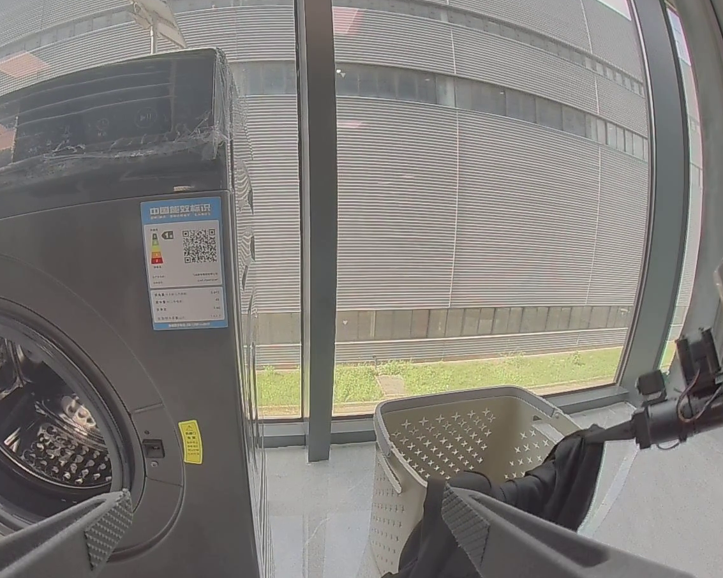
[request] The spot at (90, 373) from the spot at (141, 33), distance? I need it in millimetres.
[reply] Close to 999 mm.
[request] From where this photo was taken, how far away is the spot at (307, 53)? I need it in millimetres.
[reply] Around 700 mm.
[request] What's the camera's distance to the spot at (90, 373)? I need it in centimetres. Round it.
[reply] 25 cm or so.
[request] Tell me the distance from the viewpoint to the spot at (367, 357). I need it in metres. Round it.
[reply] The camera is 1.04 m from the spot at (367, 357).
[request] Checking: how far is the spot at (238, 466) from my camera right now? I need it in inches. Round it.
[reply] Depth: 12 in.
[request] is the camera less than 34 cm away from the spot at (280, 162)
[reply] no
